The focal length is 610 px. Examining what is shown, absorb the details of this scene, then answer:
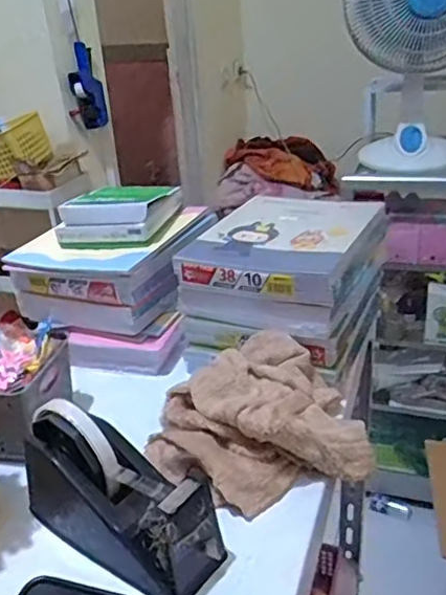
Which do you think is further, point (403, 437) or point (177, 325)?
point (403, 437)

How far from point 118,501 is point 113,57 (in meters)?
2.37

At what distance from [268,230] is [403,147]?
0.97m

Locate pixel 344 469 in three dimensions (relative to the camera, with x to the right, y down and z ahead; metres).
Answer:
(0.097, 0.138, 0.494)

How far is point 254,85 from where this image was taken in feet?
8.06

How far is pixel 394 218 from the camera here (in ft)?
5.16

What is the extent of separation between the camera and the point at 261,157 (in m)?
2.35

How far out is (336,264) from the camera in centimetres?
54.9

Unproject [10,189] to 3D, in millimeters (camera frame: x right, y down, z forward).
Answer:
(-528, -270, 1490)

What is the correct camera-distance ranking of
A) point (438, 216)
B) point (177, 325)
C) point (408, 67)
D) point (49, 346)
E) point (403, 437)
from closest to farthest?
point (49, 346) < point (177, 325) < point (408, 67) < point (438, 216) < point (403, 437)

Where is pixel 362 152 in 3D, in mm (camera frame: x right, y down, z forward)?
(356, -371, 1572)

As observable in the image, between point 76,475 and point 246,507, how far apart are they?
0.13 m

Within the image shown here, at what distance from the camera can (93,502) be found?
0.42 m

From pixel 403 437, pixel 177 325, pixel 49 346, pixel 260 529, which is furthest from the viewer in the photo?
pixel 403 437

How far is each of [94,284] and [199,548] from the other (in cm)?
31.5

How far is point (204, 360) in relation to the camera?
634mm

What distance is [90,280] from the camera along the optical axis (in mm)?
623

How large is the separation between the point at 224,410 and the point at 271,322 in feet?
0.39

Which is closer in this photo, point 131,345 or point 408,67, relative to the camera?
point 131,345

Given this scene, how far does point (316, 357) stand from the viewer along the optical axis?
0.58 metres

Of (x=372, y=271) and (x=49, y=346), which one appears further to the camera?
(x=372, y=271)

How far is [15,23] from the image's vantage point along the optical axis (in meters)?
1.51

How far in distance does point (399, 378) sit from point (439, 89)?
0.77 m
